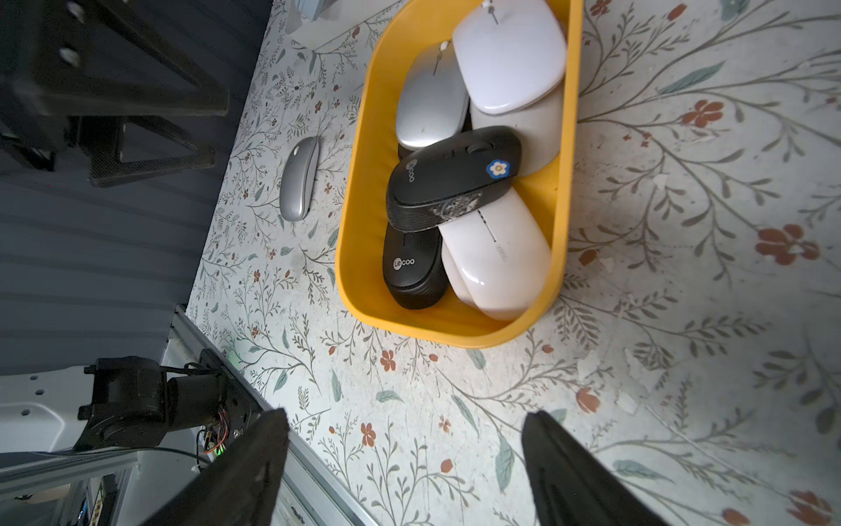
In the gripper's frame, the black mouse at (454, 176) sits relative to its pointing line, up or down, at 0.049 m up.
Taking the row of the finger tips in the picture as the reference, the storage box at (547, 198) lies above it.
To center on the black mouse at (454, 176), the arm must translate right.
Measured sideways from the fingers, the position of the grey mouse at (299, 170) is 0.145 m left.
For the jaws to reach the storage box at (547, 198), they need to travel 0.098 m right, 0.030 m up and 0.143 m forward.
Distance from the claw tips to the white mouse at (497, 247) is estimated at 0.116 m.
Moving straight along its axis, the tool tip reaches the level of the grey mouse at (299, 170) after 0.328 m.
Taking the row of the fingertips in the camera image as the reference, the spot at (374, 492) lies below it.
